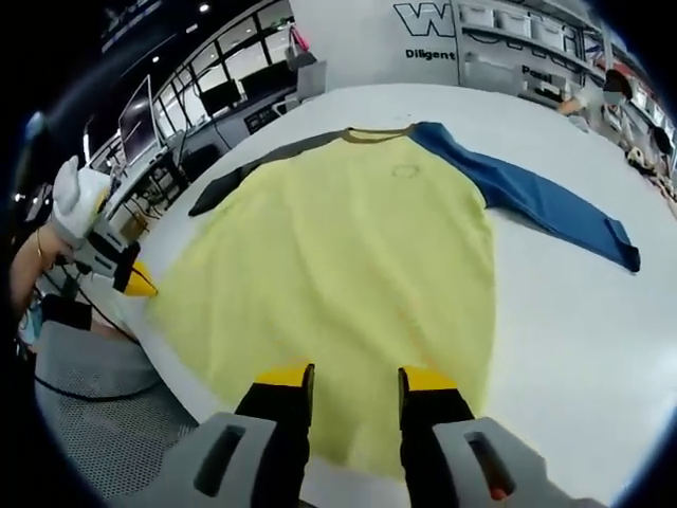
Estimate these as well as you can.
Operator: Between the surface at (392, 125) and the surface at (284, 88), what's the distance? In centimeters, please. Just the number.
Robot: 234.3
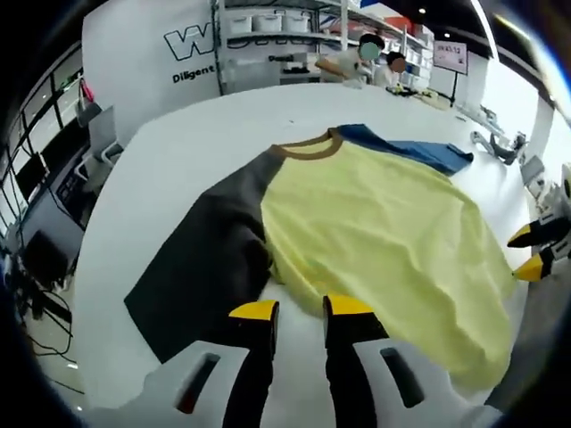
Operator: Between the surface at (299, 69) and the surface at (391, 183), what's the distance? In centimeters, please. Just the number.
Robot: 240.9
